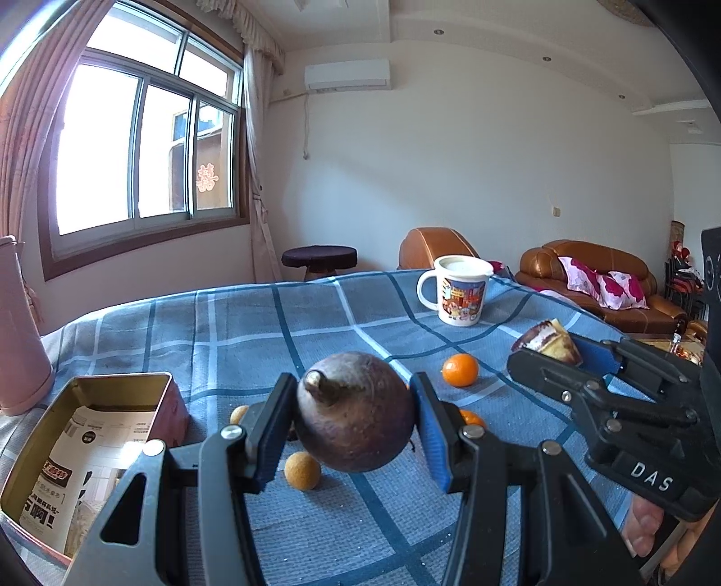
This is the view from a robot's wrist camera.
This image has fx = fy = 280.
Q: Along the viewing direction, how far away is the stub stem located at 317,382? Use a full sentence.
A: The stub stem located at 317,382 sits 8.5 cm from the camera.
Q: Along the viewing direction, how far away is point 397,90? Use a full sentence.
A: Point 397,90 sits 192.6 cm from the camera.
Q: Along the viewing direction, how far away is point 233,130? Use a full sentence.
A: Point 233,130 sits 180.6 cm from the camera.
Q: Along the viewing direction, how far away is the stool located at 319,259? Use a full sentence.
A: The stool located at 319,259 sits 204.2 cm from the camera.
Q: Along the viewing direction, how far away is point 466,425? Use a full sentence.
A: Point 466,425 sits 7.8 cm from the camera.
